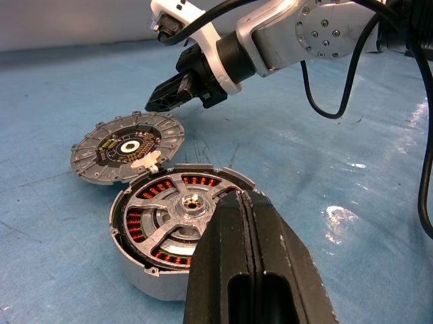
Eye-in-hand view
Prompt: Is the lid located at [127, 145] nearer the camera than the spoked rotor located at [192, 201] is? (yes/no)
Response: No

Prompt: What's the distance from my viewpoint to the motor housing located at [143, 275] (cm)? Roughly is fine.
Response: Roughly 13 cm

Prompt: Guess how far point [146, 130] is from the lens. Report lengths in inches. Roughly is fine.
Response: Roughly 9 in

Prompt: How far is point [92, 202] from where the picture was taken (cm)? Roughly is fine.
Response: Roughly 20 cm

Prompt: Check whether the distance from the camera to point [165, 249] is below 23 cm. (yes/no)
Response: Yes

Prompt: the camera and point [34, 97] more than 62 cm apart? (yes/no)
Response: No

